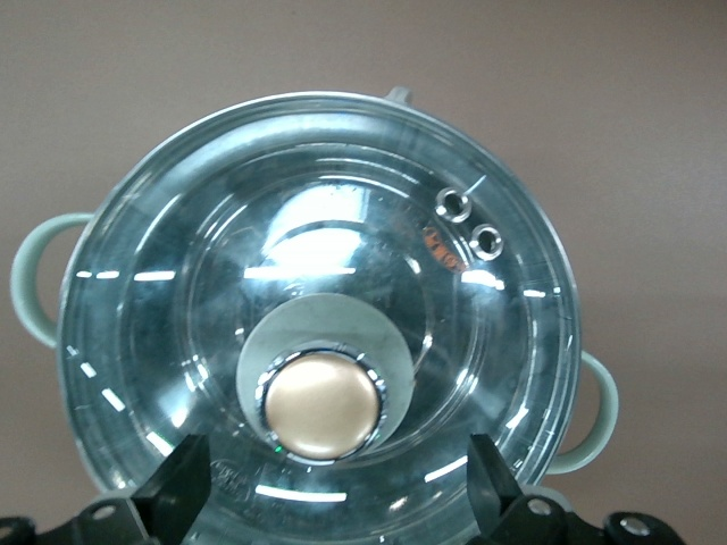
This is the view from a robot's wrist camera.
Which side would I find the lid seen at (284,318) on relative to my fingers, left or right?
left
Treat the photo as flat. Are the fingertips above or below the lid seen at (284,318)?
below
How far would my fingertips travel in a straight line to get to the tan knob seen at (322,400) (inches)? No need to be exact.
1 in
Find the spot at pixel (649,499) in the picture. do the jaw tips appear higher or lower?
higher
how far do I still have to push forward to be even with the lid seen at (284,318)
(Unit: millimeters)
6 mm
